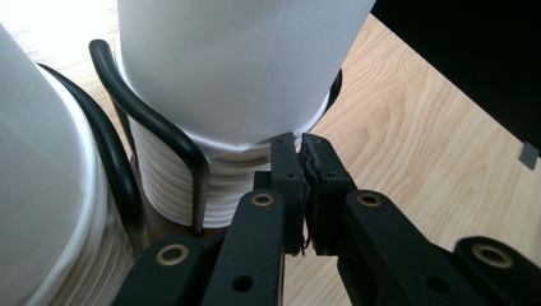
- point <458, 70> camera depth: 18.6 in
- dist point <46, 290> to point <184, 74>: 2.5 in
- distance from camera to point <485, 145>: 13.9 in
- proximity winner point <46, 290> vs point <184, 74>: point <46, 290>
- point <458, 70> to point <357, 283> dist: 21.0 in
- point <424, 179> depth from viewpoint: 11.5 in
